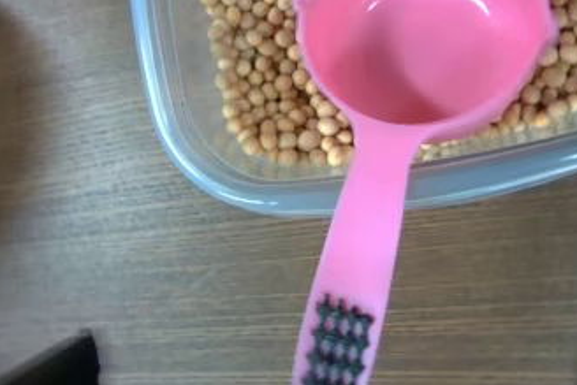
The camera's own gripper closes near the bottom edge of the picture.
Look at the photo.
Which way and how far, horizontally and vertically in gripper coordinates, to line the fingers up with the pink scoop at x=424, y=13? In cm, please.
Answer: 2.8 centimeters right, then 3.5 centimeters up.
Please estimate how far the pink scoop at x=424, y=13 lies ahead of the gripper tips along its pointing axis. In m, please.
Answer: Approximately 0.130 meters.
